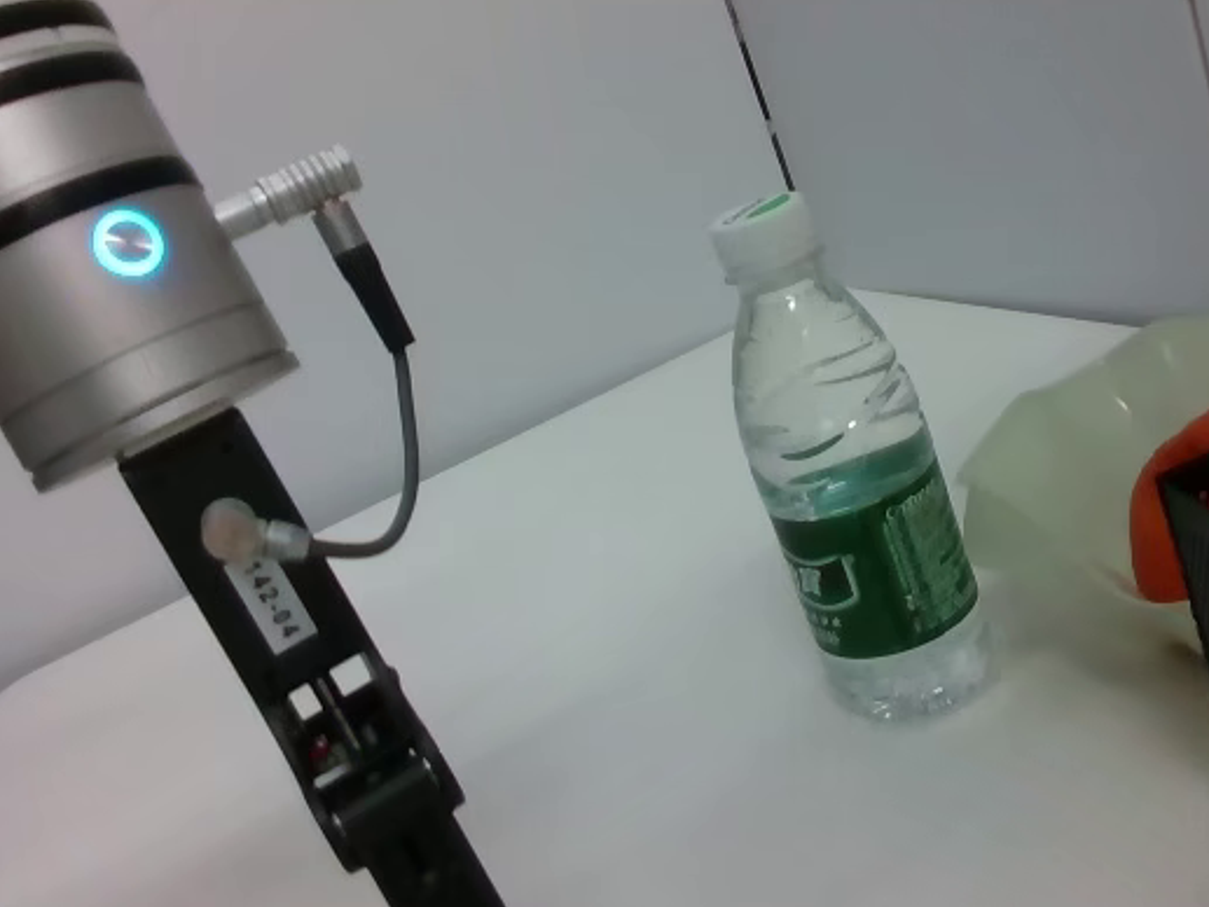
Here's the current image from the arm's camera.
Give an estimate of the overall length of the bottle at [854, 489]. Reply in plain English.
17.7 centimetres end to end.
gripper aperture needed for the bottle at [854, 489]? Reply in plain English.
The bottle at [854, 489]: about 5.8 centimetres.
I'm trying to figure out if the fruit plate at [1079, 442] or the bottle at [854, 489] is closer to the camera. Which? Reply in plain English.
The bottle is closer to the camera.
